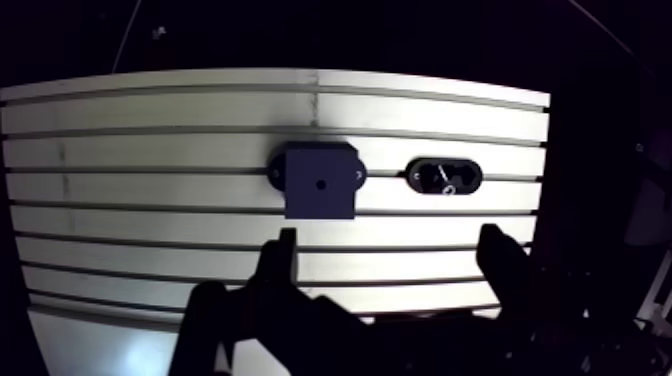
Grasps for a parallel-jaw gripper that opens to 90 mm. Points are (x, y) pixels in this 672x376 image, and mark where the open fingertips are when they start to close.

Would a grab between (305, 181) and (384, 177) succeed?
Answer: No

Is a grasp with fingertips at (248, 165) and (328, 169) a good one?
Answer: No

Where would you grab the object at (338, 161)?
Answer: [[279, 178], [359, 179]]

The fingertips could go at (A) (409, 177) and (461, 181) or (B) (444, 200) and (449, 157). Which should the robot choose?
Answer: B

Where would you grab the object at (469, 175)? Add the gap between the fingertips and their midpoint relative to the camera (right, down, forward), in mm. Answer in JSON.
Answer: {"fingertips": [[443, 206], [450, 151]], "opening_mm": 72, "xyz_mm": [158, -16, 466]}

